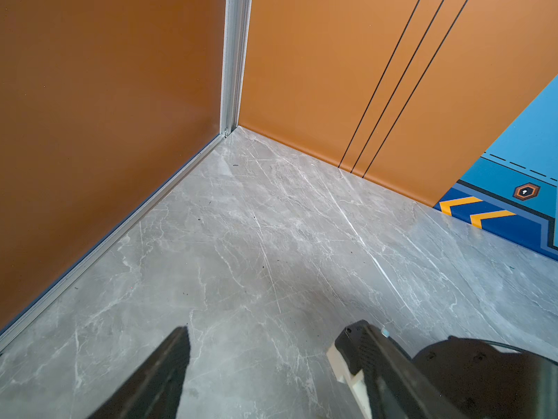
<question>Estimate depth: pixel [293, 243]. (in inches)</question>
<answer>about 17.4 in</answer>
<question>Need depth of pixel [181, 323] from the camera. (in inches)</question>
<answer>about 12.4 in</answer>
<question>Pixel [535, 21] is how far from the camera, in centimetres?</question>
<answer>about 39.6 cm</answer>
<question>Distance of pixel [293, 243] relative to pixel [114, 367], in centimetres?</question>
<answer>about 29.8 cm</answer>
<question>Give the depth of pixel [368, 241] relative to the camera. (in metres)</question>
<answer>about 0.491 m</answer>
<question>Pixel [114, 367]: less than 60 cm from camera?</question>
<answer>yes</answer>
